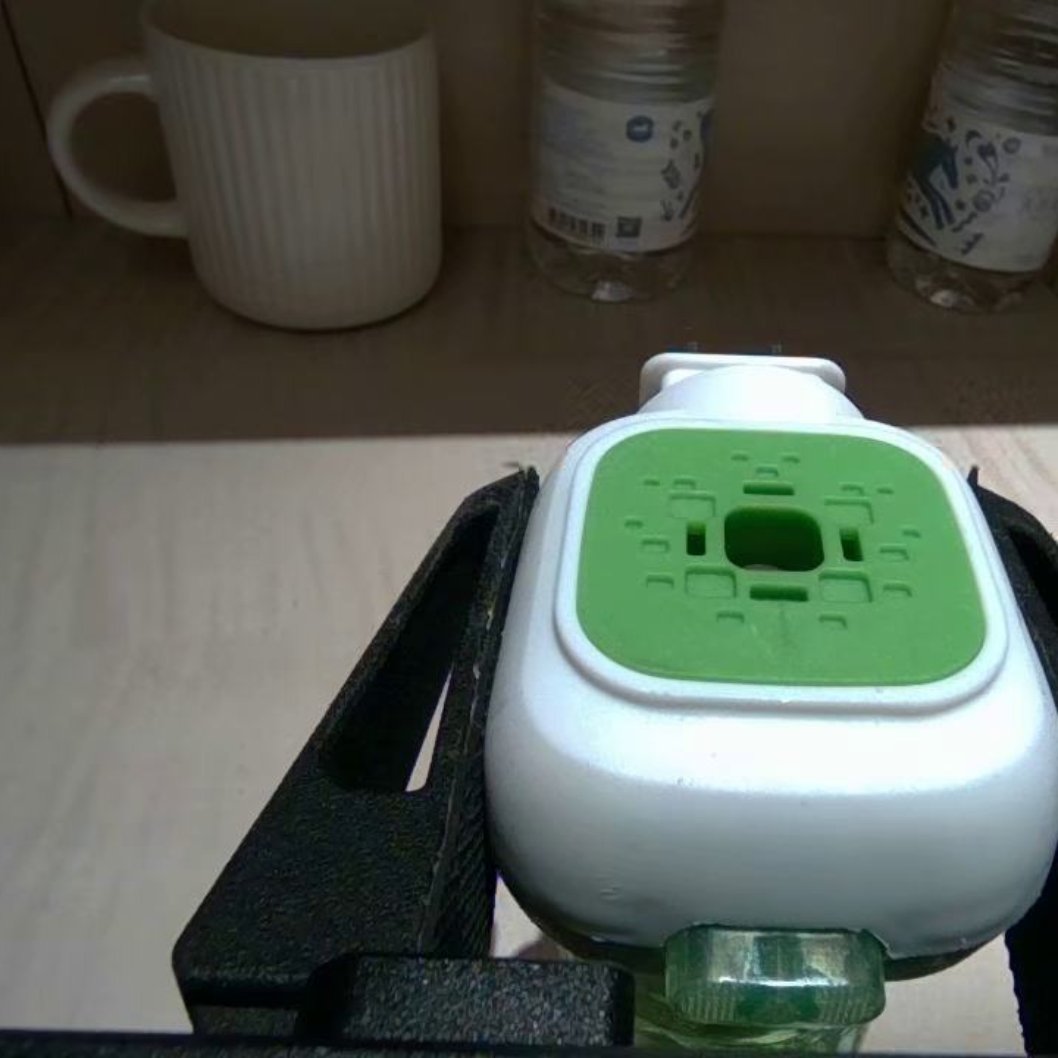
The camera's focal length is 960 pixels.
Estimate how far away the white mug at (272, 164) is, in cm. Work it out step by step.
True size ≈ 12.3 cm
Edges: (56, 164), (438, 164)
Apparent size = 438 - 56 = 382 px
Depth = focal length * true size / apparent size = 960 * 12.3 / 382 = 30.9 cm
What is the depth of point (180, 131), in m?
0.302
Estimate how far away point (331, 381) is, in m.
0.328
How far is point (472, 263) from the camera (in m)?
0.397
